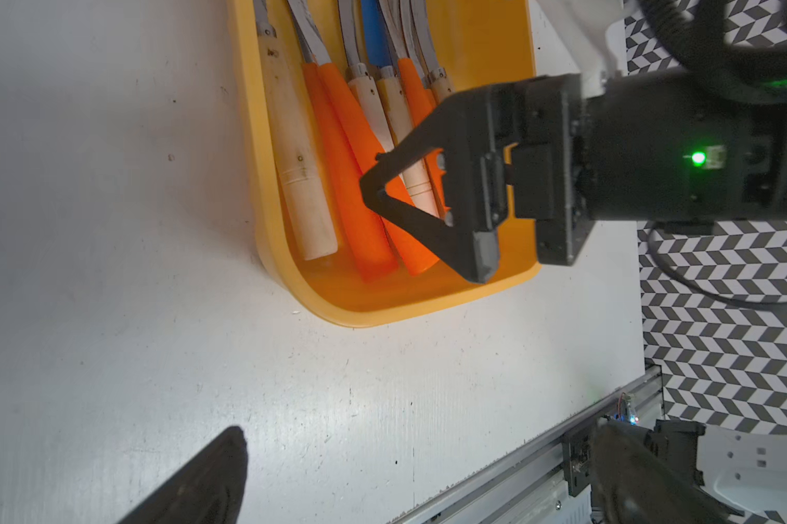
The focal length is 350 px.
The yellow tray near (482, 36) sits 32.7 cm from the gripper's fingertips.
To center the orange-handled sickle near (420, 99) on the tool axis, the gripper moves 2.1 cm to the right and 5.1 cm up.
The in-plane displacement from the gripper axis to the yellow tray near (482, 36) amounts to 8.4 cm to the right and 9.2 cm up.
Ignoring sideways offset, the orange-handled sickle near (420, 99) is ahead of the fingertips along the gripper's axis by 21.9 cm.
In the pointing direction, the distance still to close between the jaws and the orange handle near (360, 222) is 15.7 cm.
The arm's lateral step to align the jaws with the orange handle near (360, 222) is 2.2 cm to the left.
